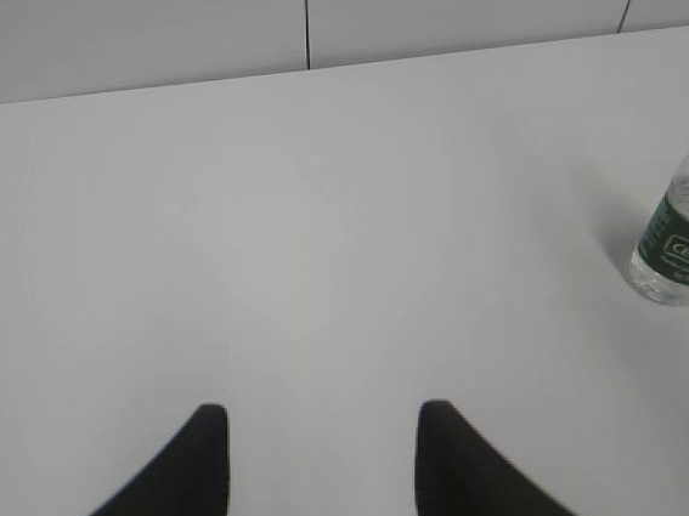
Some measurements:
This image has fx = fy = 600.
Work out how far the bottle is from the camera's viewpoint. A rough figure will do. 42 cm
what's the side-to-side gap from the fingers to the bottle
A rough figure will do. right: 24 cm
